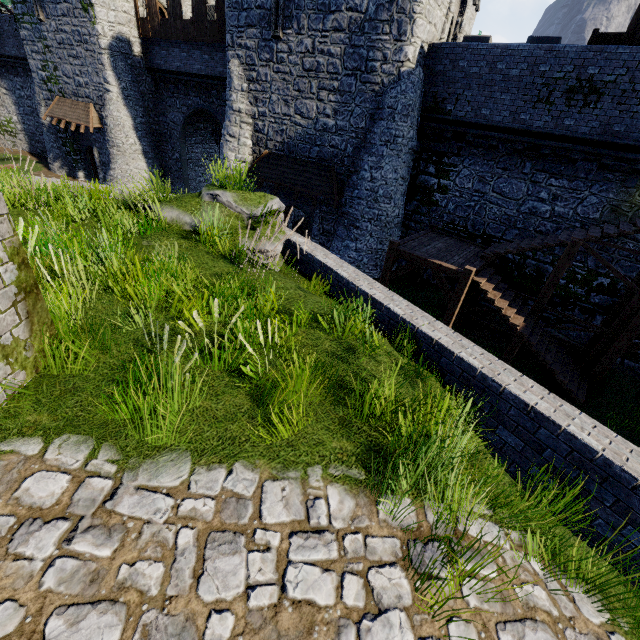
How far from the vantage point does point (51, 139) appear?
2650 centimetres

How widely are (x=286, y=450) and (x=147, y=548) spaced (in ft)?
4.03

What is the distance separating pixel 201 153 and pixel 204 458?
29.0 m

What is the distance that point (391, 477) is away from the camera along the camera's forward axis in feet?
9.52

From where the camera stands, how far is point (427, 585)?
7.40ft

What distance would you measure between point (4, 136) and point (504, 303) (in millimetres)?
45031

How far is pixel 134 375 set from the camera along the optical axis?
3074 mm

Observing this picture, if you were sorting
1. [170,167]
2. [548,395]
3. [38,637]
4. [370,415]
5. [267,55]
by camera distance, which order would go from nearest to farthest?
[38,637] < [370,415] < [548,395] < [267,55] < [170,167]

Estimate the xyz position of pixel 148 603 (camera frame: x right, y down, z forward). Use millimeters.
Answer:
(-1061, 1755, 1980)

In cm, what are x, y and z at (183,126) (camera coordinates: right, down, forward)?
(-1003, -1422, 2352)

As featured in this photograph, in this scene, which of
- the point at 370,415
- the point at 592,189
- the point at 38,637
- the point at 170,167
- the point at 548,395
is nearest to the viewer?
the point at 38,637

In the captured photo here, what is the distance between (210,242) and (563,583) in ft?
22.6

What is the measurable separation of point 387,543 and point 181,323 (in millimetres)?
2617

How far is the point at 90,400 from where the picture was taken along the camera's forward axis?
123 inches

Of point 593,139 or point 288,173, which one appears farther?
point 288,173

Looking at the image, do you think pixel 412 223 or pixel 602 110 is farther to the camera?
pixel 412 223

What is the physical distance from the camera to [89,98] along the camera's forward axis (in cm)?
2264

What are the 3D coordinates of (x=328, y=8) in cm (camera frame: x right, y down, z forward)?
(35, -1300, 1336)

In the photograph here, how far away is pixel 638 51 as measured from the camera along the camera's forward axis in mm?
10086

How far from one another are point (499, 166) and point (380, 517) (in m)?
15.7

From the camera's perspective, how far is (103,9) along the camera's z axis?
1938cm

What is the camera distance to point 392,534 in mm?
2498

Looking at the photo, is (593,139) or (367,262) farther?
(367,262)
